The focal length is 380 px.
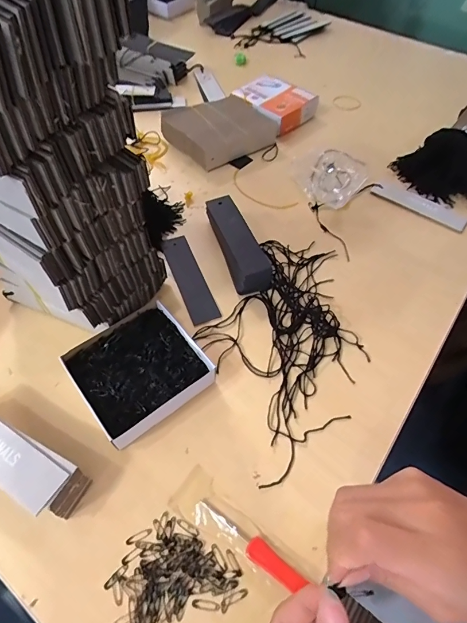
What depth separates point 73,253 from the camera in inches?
11.14

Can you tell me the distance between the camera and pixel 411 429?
102.0cm

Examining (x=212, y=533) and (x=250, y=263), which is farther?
(x=250, y=263)

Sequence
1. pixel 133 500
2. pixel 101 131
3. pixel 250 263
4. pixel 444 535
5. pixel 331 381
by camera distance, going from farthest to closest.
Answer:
pixel 250 263, pixel 331 381, pixel 133 500, pixel 101 131, pixel 444 535

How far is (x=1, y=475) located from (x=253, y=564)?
0.193 meters

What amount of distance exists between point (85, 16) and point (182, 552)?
13.03 inches

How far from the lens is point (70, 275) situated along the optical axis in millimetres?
296

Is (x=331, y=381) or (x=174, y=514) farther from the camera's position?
(x=331, y=381)

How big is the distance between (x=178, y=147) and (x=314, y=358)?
1.257ft

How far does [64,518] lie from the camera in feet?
0.948

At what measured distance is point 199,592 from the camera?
0.268 meters

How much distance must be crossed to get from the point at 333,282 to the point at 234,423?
19.9 centimetres

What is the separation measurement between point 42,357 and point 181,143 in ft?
1.168

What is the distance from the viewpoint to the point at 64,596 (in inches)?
10.39

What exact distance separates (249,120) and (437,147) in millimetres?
270

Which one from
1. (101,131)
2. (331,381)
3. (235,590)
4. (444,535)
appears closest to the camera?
(444,535)

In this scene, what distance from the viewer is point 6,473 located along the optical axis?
0.275 meters

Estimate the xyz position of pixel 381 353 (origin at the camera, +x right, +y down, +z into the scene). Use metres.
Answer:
(0.146, 0.042, 0.378)

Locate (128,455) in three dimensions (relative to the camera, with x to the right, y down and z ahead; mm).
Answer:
(-88, 120, 319)

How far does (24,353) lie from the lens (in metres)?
0.370

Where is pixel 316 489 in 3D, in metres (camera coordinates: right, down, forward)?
(0.067, 0.143, 0.308)

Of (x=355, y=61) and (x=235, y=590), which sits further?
(x=355, y=61)

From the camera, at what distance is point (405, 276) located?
0.440 metres
